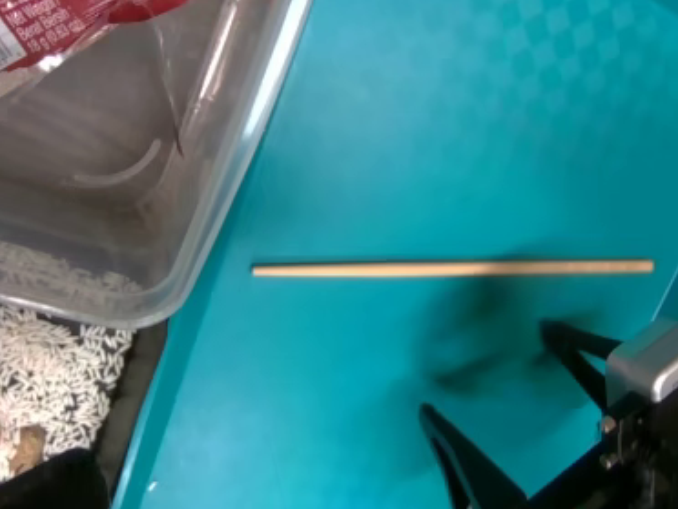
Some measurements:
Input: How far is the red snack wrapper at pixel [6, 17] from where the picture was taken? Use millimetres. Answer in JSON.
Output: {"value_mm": 218}
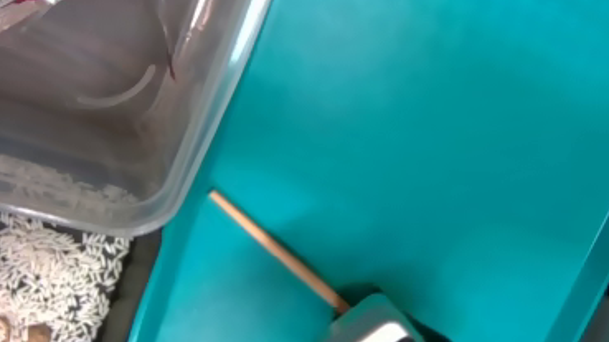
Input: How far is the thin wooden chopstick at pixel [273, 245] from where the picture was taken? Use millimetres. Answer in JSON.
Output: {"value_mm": 310}
